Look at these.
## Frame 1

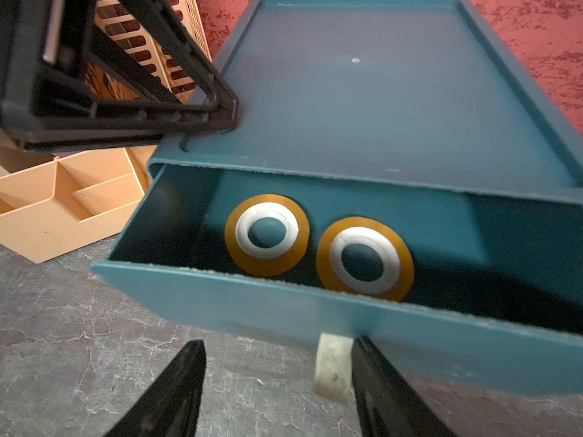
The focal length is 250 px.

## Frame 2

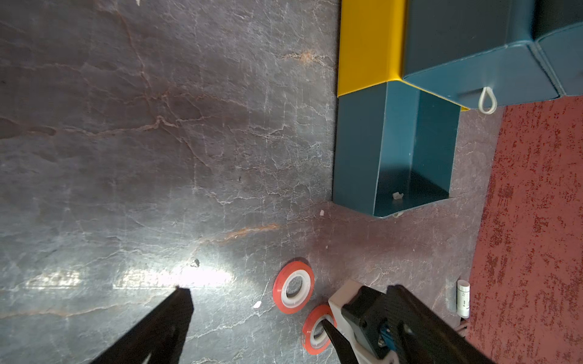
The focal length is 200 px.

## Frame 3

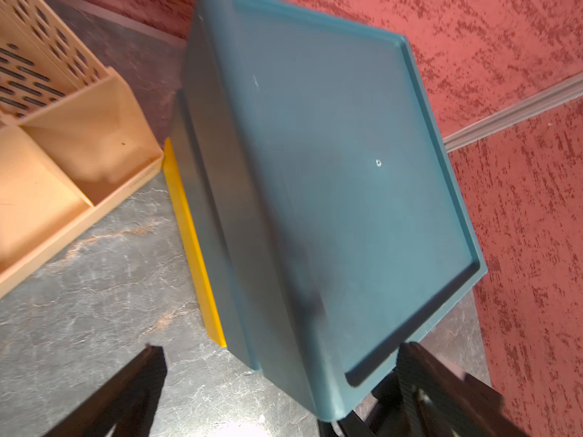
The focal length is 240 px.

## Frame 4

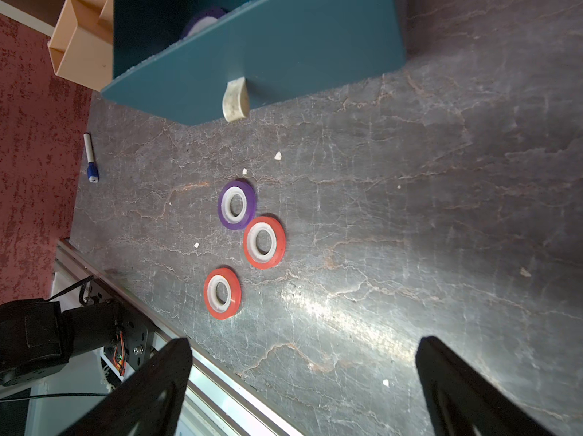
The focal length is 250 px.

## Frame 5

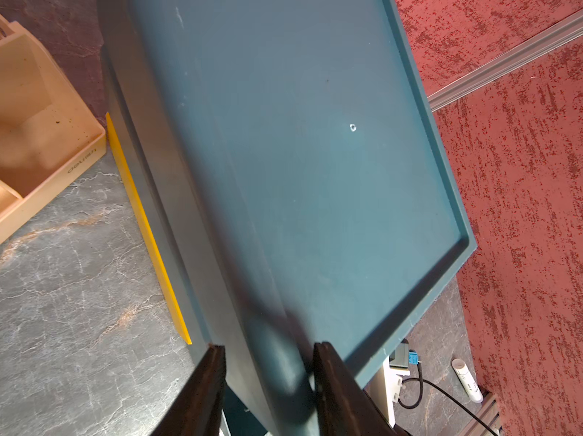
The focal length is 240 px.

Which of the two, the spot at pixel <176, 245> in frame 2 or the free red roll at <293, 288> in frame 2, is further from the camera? The free red roll at <293, 288> in frame 2 lies farther out.
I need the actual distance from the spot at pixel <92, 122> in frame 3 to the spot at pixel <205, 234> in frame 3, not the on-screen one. approx 6.2 inches
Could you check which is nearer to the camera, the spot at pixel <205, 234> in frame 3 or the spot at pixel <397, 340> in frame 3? The spot at pixel <397, 340> in frame 3.
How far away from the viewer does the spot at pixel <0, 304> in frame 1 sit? Its depth is about 11.1 inches.
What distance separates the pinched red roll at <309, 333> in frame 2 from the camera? Approximately 9.7 inches.
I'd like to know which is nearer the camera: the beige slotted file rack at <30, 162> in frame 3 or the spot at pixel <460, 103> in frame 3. Looks like the beige slotted file rack at <30, 162> in frame 3.
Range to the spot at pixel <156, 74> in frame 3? I'd estimate 12.7 inches.
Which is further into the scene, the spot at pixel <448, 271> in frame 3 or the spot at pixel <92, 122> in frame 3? The spot at pixel <92, 122> in frame 3 sits farther back.
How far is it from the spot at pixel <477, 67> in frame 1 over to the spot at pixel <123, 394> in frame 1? ~15.1 inches
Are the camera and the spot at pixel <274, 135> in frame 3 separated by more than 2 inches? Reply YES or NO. YES
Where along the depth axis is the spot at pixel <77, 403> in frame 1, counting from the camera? Roughly 9.2 inches.
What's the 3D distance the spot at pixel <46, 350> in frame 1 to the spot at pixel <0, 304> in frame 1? Just about 3.8 inches.
